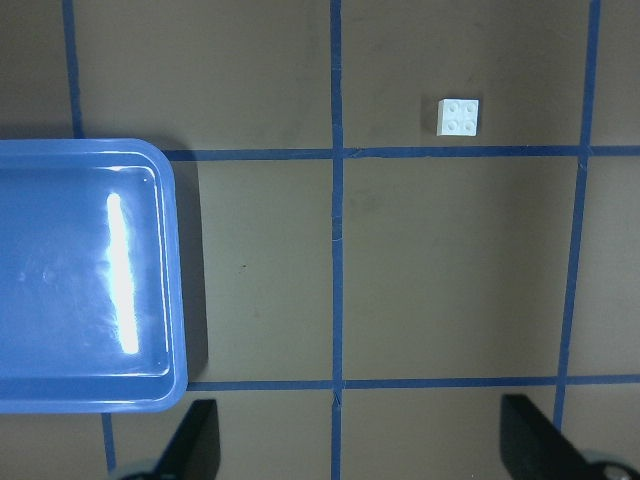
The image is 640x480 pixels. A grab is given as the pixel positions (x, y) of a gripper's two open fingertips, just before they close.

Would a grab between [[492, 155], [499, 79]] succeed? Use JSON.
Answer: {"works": false, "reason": "misses"}

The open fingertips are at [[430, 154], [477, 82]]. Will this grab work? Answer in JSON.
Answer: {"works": true}

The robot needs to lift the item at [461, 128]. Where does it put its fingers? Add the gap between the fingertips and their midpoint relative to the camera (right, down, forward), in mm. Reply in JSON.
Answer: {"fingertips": [[425, 118], [482, 118]], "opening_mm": 54, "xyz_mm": [123, -114, 435]}

